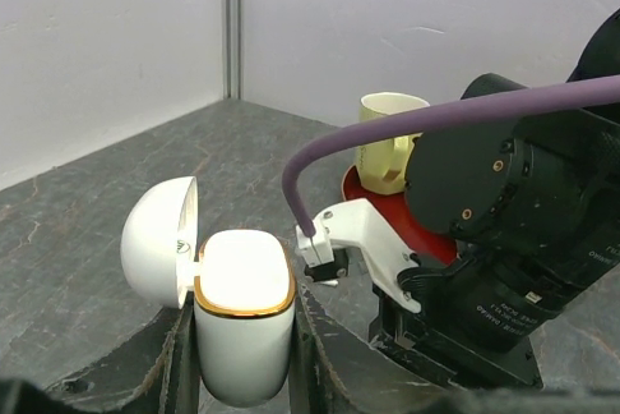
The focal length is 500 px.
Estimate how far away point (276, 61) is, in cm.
91.0
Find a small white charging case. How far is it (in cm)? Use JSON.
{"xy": [241, 277], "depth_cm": 11.2}
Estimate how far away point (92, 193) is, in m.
0.642
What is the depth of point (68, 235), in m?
0.563
